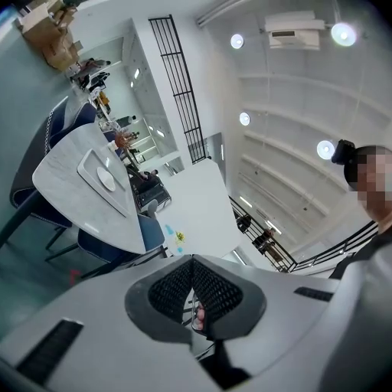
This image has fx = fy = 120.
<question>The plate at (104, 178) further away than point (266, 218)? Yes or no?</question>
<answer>No</answer>
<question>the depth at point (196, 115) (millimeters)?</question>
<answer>The camera is 3954 mm from point (196, 115).</answer>
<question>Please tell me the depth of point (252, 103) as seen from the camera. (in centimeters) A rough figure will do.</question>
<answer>I'd estimate 370 cm.</answer>
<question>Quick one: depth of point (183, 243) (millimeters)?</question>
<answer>I'd estimate 1734 mm.</answer>
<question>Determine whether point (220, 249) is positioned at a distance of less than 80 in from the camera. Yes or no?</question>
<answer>No</answer>
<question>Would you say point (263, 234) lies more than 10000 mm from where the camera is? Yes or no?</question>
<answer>No</answer>
